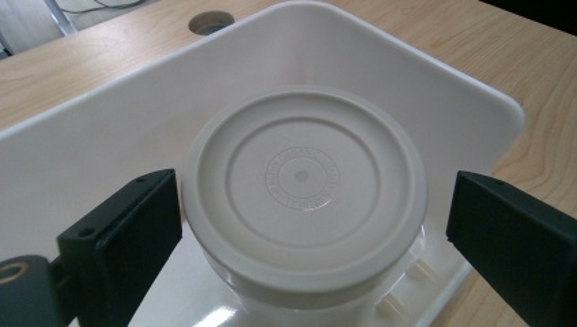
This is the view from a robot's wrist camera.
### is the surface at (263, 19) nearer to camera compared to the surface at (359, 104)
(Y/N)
N

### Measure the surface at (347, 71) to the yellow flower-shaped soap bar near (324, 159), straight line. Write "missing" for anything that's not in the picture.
missing

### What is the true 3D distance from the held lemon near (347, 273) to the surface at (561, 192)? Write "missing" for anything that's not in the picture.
missing

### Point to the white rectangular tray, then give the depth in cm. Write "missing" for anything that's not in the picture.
(102, 136), 12.8 centimetres

